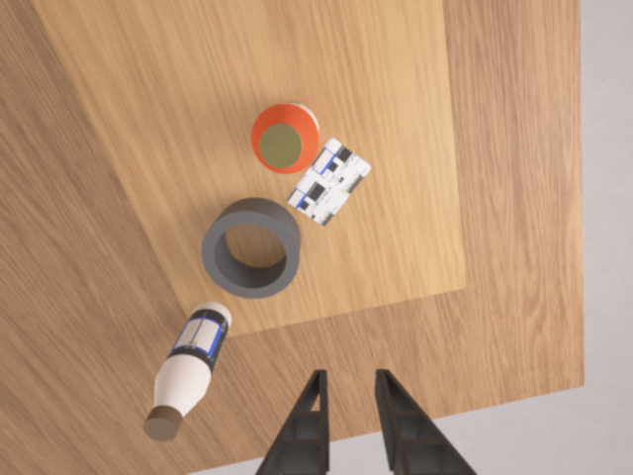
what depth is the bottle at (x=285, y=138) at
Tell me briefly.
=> Roughly 23.1 cm from the viewpoint.
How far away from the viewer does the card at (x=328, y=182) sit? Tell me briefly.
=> The camera is 36.6 cm from the card at (x=328, y=182).
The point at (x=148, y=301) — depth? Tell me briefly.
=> It's about 43.1 cm away.
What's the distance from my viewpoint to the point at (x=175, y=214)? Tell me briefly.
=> Maybe 38.2 cm.
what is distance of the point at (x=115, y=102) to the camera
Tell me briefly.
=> Depth: 33.4 cm.
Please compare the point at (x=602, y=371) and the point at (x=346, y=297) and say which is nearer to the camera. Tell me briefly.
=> The nearer one is the point at (x=346, y=297).
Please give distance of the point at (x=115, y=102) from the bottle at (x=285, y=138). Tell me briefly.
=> I'd say 21.9 cm.
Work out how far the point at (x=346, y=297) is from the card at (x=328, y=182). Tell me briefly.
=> ~15.2 cm
